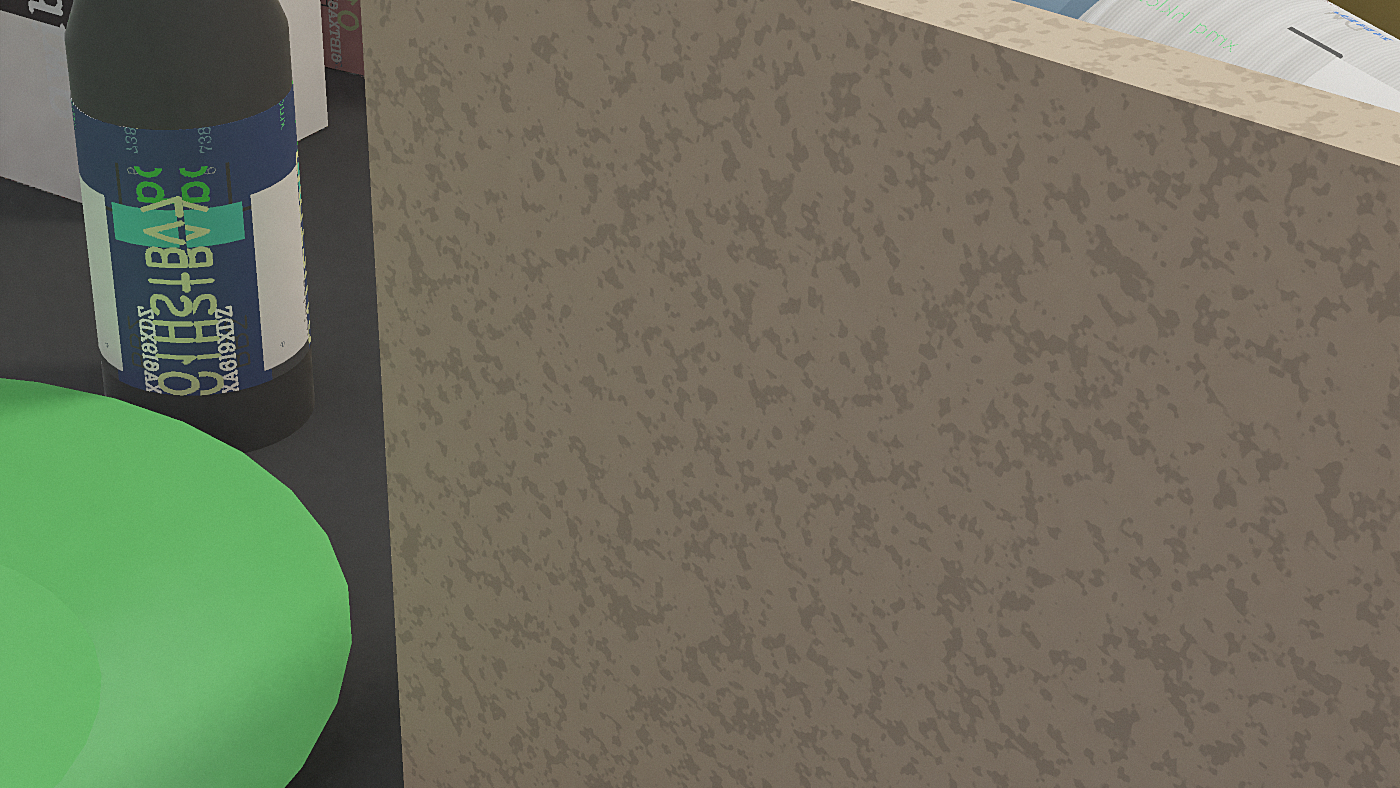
I'd like to know the distance between point (380, 579) and point (719, 344). I need it in cm. No need to be exact. Number only.

18

So how far away from us is point (1365, 7) in this picture (cm)? No need to be exact. Number only.

43

Out of point (50, 318) and point (719, 344), which is closer in?

point (719, 344)

Distance of point (380, 579) from the lens (cm)? No need to be exact. Number only.

51

Is point (750, 494) more in the foreground than point (10, 145)?

Yes.

Quick one: depth of point (893, 444) (cm)? No need to be exact. Number only.

33

Give the 3D distance separating point (10, 145) and point (1365, 7). I need it in cm. No need to be exact. Number only.

37

